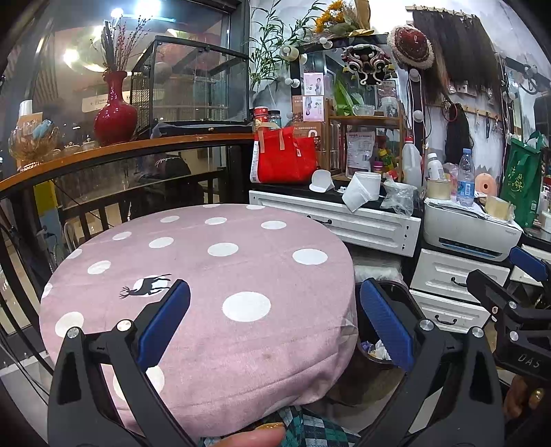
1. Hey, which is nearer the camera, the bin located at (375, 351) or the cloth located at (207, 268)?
cloth
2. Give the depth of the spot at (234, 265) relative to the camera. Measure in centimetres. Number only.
40.9
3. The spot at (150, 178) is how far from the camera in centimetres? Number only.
129.2
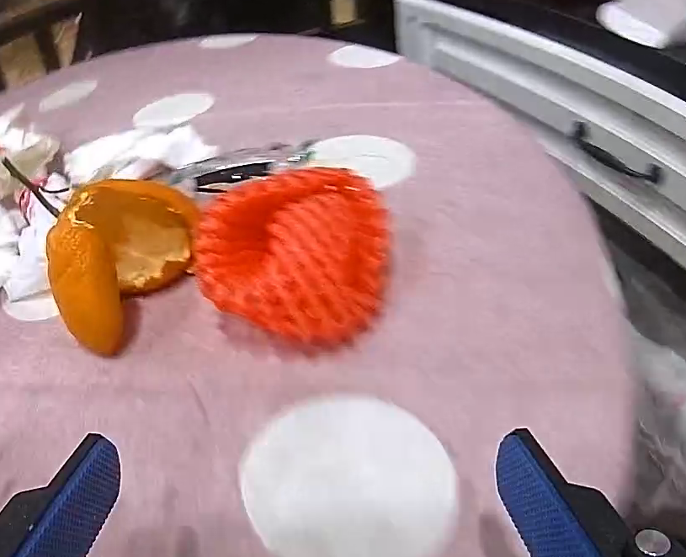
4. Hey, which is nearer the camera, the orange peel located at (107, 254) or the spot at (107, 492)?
spot at (107, 492)
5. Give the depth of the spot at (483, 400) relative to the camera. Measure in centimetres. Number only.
18.0
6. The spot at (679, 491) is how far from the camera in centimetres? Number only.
43.4
